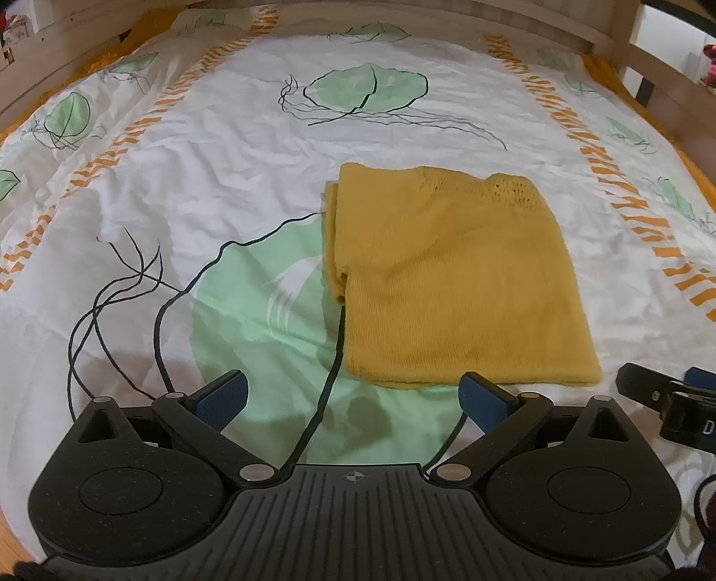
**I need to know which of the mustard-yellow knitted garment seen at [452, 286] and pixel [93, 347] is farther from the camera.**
The mustard-yellow knitted garment seen at [452, 286], it's more distant.

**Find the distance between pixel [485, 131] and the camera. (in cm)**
Close to 44.8 centimeters.

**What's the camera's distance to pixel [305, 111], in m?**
The camera is 0.486 meters from pixel [305, 111].

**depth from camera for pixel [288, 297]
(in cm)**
I'd estimate 26.0 centimeters.

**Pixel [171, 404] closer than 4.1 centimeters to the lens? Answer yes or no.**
no

